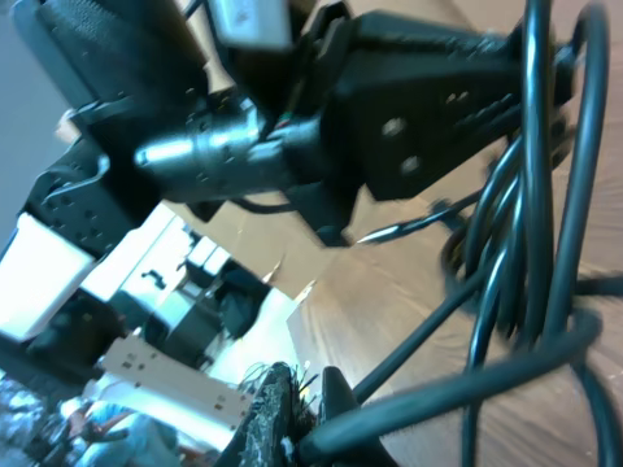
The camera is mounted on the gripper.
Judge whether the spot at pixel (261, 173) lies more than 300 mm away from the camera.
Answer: No
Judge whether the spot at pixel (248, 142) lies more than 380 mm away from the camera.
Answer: No
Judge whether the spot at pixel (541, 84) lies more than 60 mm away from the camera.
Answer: Yes
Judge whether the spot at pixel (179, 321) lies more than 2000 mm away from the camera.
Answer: Yes
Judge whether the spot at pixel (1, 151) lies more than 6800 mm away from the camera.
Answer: No
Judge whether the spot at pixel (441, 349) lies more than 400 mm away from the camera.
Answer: Yes
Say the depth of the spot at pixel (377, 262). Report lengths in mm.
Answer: 873 mm
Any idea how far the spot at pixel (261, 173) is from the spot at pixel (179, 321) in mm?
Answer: 3671 mm
